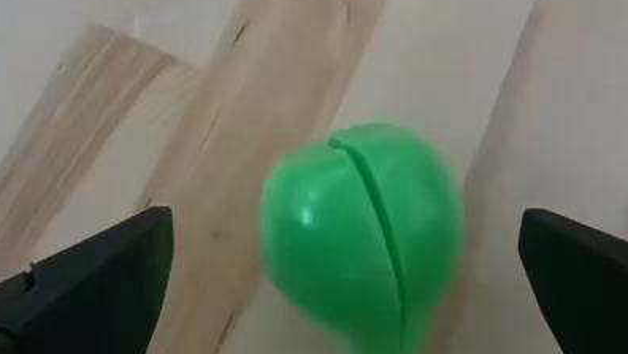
The width of the green toy vegetable located at (359, 213) is 4.9 centimetres.
